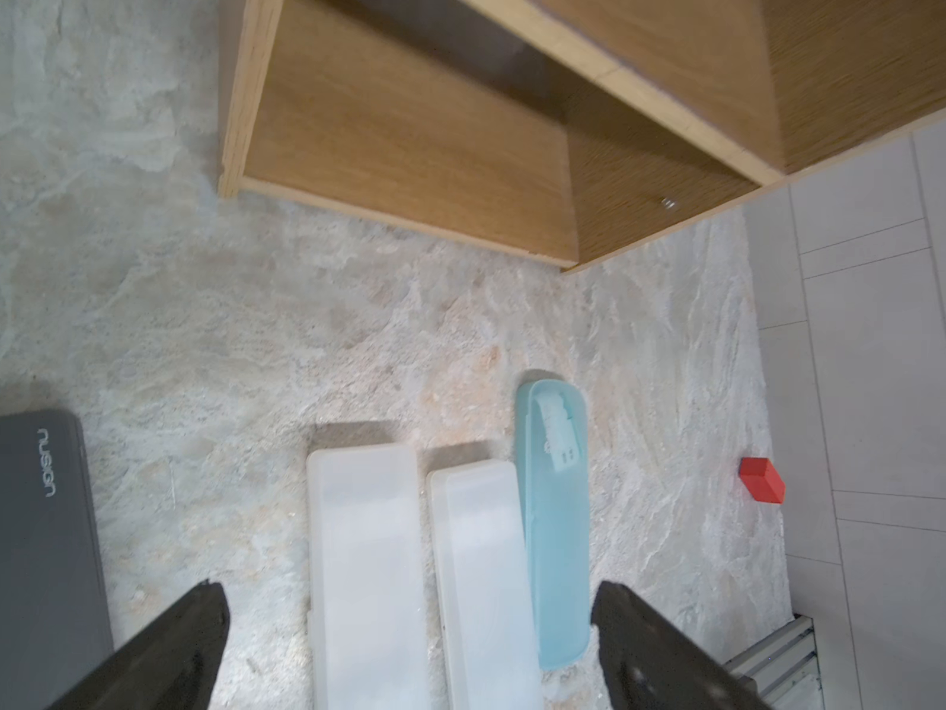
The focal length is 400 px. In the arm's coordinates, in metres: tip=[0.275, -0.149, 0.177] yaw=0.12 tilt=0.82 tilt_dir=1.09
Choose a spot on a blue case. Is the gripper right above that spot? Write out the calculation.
Blue case: at (552, 461)
Where the gripper would land: (268, 505)
Error right in the picture ≈ 0.224 m
Error up in the picture ≈ 0.018 m
Picture right, in the arm's axes = (cos(yaw), sin(yaw)) = (cos(0.12), sin(0.12)) = (0.993, 0.120)
Picture up, in the arm's axes = (-sin(yaw), cos(yaw)) = (-0.120, 0.993)
Move = error right * picture right + error up * picture up = 0.224 * (0.993, 0.120) + 0.018 * (-0.120, 0.993) = (0.220, 0.045) m
New position = tip + move = (0.275, -0.149) + (0.220, 0.045) = (0.495, -0.104) m
Distance to move = sqrt(0.220^2 + 0.045^2) = 0.225 m
Lined up (within 0.02 m)? 0.225 >= 0.02, so no
